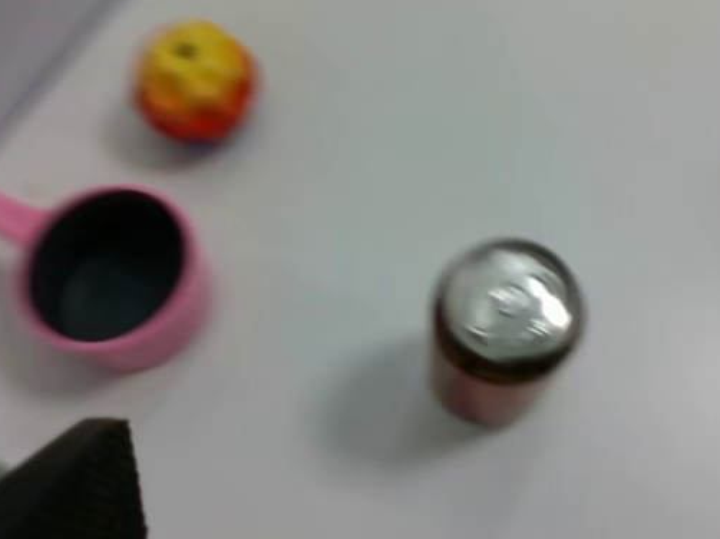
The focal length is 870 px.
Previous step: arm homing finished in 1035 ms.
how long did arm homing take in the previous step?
Arm homing took 1035 ms.
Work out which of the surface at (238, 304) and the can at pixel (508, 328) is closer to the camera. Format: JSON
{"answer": "can at pixel (508, 328)"}
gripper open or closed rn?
Can't tell from this view
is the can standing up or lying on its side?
The can is standing upright.
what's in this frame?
A blurry view of a white surface with a pink mug, a red and yellow apple-like fruit, a reddish can with a silver top, and a dark object at the lower left edge.
